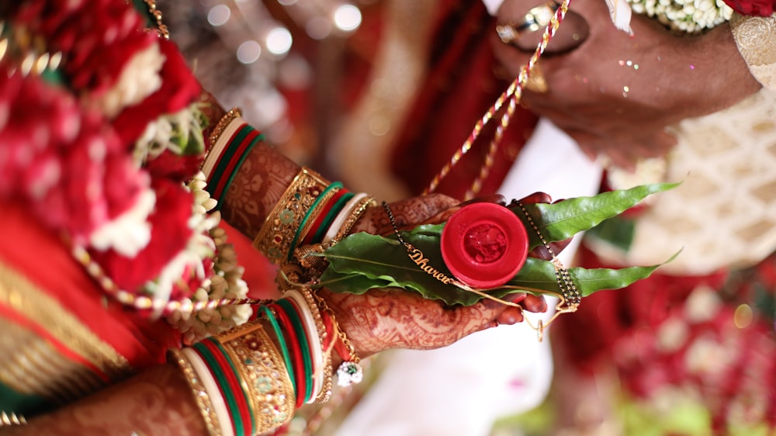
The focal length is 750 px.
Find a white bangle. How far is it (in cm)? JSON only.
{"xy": [313, 341], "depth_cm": 44.7}
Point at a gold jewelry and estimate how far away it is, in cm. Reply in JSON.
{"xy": [323, 342], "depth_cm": 45.0}
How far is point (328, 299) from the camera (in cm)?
47.3
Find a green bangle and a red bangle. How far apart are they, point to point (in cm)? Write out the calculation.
Green bangle: at (302, 344), depth ≈ 44.5 cm
Red bangle: at (294, 352), depth ≈ 44.3 cm
Gap in the image plane ≈ 0.6 cm
Depth gap = 44.5 - 44.3 = 0.2 cm
Distance = √(gap in the image plane² + depth gap²) = √(0.6² + 0.2²) = 0.6 cm
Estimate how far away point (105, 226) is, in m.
0.352
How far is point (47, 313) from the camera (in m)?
0.377
